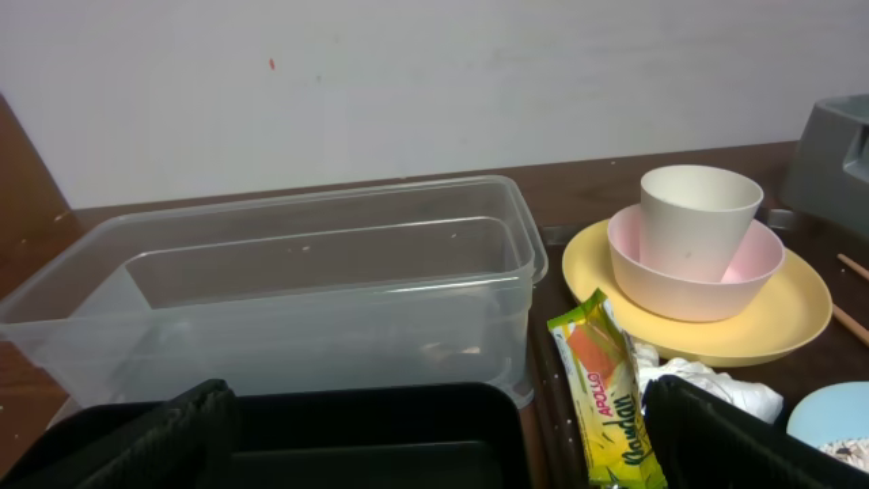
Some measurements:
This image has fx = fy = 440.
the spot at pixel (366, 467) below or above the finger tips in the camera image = below
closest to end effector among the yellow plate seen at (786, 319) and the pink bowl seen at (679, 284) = pink bowl
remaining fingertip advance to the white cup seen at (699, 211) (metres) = 0.193
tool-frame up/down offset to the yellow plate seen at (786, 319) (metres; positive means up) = -0.107
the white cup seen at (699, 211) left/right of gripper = right
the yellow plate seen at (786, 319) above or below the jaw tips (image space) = above
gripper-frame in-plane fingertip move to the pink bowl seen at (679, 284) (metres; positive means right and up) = 0.160, -0.079
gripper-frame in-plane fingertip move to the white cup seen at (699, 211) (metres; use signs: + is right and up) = 0.169, -0.032
